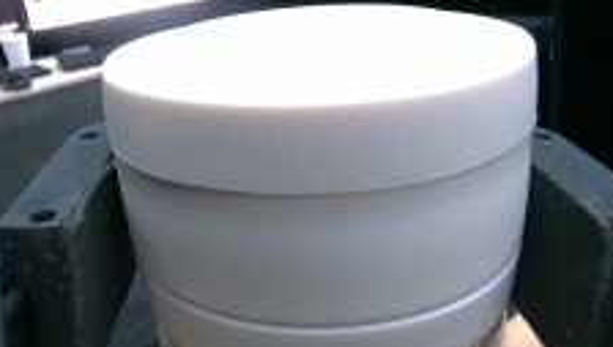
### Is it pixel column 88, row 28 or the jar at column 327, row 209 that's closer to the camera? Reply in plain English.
I'd say the jar at column 327, row 209.

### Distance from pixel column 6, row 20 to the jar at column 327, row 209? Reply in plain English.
approx 5.7 feet

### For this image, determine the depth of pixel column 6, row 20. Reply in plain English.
It's about 5.0 feet away.

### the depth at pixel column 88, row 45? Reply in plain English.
About 5.5 feet.

